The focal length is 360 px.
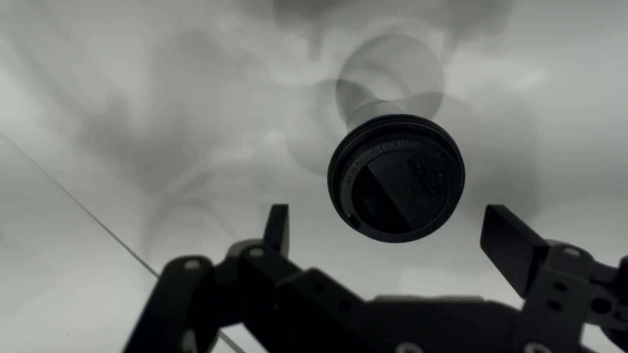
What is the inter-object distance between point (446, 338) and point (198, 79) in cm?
25.5

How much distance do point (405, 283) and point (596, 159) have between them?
0.650 feet

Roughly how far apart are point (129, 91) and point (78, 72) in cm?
3.9

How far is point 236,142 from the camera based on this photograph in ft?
0.983

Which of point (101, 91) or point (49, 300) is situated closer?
point (101, 91)

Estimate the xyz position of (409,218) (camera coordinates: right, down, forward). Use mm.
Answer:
(55, 24, 212)

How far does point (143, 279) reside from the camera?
1.211 ft

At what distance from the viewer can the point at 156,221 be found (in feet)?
1.105

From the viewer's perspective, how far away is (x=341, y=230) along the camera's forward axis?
1.102 feet

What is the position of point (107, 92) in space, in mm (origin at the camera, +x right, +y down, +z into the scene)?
(-165, -68, 284)

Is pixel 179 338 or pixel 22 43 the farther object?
pixel 22 43

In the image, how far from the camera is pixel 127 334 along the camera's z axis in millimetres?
405

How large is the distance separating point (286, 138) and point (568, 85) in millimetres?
220

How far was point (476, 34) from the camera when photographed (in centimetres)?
25.8

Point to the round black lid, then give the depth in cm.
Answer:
(396, 178), 20.1 cm

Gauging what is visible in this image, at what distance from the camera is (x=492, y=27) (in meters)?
0.256

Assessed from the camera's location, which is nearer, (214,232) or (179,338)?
(179,338)

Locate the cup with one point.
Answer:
(371, 113)

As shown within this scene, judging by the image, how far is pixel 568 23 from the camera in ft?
0.833
